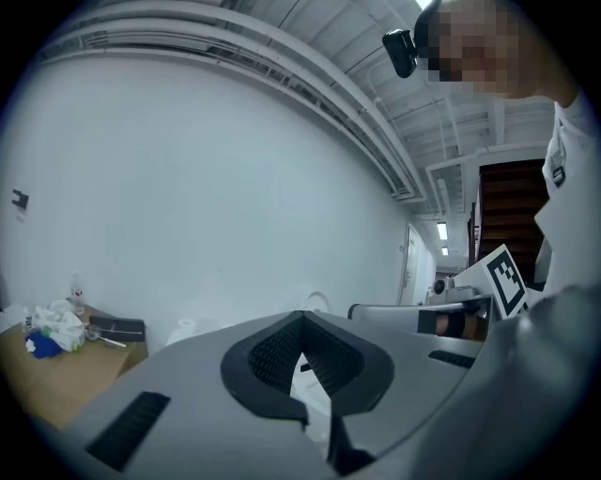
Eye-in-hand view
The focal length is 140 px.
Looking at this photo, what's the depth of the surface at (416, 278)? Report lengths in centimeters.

around 287.4 centimeters

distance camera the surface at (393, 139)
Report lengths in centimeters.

around 109.2 centimeters

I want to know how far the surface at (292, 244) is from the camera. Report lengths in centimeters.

around 100.6 centimeters

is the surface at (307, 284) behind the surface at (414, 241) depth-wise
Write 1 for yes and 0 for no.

0

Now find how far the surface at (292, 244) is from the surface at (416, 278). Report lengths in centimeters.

around 357.1 centimeters

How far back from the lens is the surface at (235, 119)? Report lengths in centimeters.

around 76.1 centimeters

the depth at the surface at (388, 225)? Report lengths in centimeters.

around 190.4 centimeters

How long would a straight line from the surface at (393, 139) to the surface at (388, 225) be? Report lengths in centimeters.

around 119.2 centimeters

